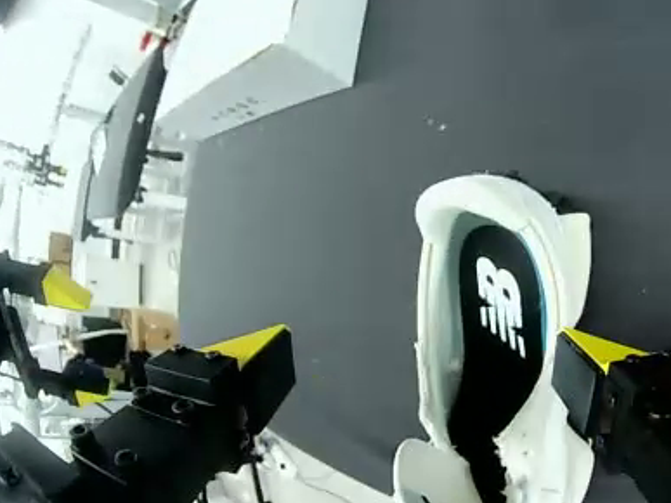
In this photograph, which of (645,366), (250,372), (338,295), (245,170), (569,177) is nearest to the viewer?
(645,366)

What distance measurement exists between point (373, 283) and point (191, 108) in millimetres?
363

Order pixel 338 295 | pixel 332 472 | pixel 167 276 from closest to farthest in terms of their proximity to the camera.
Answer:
pixel 338 295, pixel 332 472, pixel 167 276

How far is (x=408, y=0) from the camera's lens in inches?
12.49

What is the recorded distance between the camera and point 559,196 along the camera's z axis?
0.21m

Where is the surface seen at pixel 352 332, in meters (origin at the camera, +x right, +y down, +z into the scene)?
(0.014, 0.075, 0.337)

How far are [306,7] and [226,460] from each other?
359mm

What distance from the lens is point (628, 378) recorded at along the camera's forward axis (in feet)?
0.19

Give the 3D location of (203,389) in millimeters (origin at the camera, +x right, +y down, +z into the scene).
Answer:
(-32, 33, 79)

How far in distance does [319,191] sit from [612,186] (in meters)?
0.28

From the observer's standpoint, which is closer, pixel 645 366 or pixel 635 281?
pixel 645 366

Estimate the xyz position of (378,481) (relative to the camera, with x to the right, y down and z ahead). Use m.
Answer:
(0.027, 0.227, 0.311)

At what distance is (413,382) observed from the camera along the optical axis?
0.946 ft

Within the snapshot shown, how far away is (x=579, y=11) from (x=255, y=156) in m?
0.41

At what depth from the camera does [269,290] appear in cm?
43.1

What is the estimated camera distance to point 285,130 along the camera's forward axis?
43.7cm

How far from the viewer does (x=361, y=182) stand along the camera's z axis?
33.9 cm

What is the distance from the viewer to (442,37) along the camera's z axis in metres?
0.28

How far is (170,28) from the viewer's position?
3.86m

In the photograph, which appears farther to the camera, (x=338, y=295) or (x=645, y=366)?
(x=338, y=295)

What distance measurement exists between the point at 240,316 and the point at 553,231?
41.3 centimetres

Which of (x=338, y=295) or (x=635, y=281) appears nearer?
(x=635, y=281)

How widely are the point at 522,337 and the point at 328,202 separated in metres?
0.25
